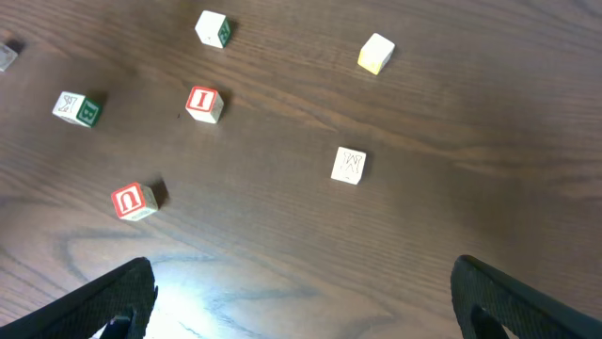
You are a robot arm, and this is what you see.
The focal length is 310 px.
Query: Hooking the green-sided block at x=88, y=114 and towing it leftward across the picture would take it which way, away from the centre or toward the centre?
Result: Away from the centre.
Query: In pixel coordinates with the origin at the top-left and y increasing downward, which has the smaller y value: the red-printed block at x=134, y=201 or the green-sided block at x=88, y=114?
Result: The green-sided block.
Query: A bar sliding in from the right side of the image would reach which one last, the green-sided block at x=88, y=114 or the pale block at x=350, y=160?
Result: The green-sided block.
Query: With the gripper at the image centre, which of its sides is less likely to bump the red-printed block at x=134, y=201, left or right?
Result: Right.
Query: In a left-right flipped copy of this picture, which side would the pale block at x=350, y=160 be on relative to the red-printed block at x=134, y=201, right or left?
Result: Left.
